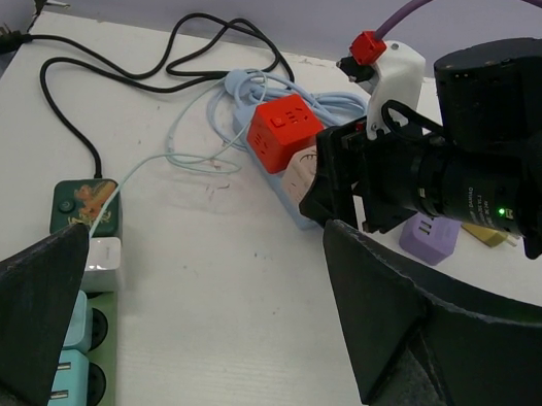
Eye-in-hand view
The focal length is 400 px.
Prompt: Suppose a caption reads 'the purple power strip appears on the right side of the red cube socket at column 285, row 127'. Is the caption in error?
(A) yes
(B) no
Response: (B)

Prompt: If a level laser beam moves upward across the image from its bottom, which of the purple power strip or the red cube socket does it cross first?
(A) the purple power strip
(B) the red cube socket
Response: (A)

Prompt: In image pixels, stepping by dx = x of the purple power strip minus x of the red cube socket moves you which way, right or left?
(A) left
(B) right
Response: (B)

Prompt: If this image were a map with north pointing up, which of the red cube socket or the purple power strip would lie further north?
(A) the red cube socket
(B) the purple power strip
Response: (A)

